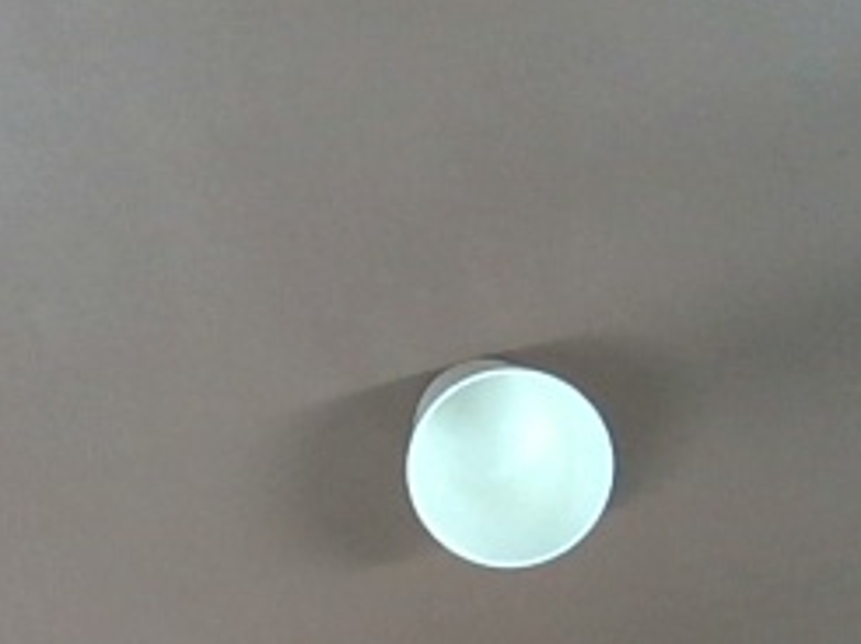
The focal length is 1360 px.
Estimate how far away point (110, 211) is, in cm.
57.9
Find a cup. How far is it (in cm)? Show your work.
Position in the image: (512, 460)
Edge pixels: (412, 444), (609, 493)
Size in the image = sqrt((609 - 412)^2 + (493 - 444)^2) = 203 px
Actual size: about 7.5 cm
Distance = focal length * actual size / size in the image = 1360 * 7.5 / 203 = 50.2 cm
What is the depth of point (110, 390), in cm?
59.6
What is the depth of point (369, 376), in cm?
58.9
